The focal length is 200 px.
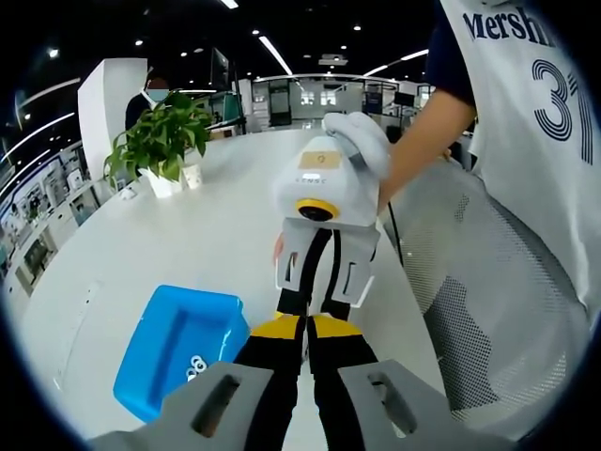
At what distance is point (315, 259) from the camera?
0.570ft

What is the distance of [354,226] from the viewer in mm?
155

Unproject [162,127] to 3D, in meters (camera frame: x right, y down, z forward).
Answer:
(-0.375, -0.266, 0.379)

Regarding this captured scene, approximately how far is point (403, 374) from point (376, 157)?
11.1 cm

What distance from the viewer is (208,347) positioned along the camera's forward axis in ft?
0.593

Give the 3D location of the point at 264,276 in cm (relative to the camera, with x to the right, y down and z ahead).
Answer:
(-5.7, 7.1, 27.7)

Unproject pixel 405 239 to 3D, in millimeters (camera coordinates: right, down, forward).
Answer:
(176, 20, 315)

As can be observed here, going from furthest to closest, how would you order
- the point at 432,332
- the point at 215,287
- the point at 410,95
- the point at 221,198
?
the point at 410,95 → the point at 221,198 → the point at 215,287 → the point at 432,332

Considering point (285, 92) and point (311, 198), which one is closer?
point (311, 198)

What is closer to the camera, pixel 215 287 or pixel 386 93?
pixel 215 287

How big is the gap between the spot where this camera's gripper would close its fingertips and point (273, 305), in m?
0.134

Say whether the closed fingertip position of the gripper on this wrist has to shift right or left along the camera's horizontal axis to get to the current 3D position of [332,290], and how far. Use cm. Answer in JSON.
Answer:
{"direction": "right", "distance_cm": 1.9}

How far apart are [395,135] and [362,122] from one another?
17.272 feet

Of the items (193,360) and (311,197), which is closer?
(311,197)

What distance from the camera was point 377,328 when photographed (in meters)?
0.200

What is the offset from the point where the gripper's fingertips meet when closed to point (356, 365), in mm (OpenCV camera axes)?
(15, -9, -59)

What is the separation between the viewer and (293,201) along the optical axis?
4.80 inches

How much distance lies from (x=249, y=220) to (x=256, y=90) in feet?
20.808

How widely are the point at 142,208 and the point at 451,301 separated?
0.818 m

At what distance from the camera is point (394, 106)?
4.163 metres

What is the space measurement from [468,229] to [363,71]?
20.930 ft

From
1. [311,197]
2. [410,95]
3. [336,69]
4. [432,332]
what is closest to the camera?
[311,197]

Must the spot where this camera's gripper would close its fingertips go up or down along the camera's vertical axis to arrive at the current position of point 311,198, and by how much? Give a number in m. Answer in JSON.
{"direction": "up", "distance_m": 0.075}

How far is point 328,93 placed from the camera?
16.072 ft

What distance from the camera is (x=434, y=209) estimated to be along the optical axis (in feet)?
0.894

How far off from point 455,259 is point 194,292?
1.109ft

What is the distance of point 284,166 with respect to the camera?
68.3cm
